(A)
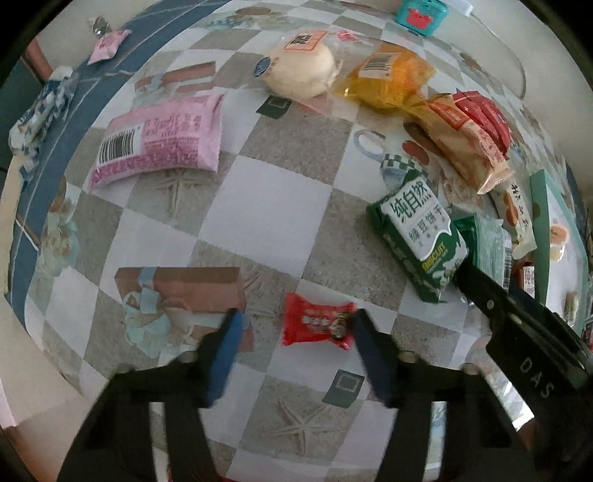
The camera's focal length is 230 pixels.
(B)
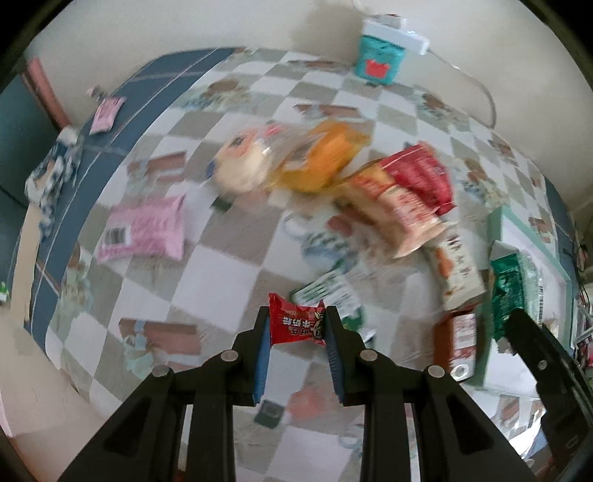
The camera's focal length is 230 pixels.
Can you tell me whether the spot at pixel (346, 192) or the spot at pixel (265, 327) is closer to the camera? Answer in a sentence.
Of the two, the spot at pixel (346, 192) and the spot at pixel (265, 327), the one nearest the camera is the spot at pixel (265, 327).
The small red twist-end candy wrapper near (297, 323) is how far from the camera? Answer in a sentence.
In this image, the depth of the small red twist-end candy wrapper near (297, 323) is roughly 4.5 inches.
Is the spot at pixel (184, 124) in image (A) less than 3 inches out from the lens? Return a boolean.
false
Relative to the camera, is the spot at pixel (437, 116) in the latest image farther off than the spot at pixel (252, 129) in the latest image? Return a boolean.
true
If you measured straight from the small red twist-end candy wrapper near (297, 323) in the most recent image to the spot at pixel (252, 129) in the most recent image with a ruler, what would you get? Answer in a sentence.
The segment joining the small red twist-end candy wrapper near (297, 323) in the most recent image and the spot at pixel (252, 129) in the most recent image has a length of 6.8 inches.
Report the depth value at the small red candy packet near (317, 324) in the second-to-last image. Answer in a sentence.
Measured from the camera, the small red candy packet near (317, 324) in the second-to-last image is 4.6 inches away.
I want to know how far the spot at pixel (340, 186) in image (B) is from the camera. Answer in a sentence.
The depth of the spot at pixel (340, 186) in image (B) is 8.0 inches.
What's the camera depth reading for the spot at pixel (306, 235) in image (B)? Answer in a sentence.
The depth of the spot at pixel (306, 235) in image (B) is 8.2 inches.
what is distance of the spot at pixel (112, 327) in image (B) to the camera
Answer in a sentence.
The spot at pixel (112, 327) in image (B) sits 6.6 inches from the camera.
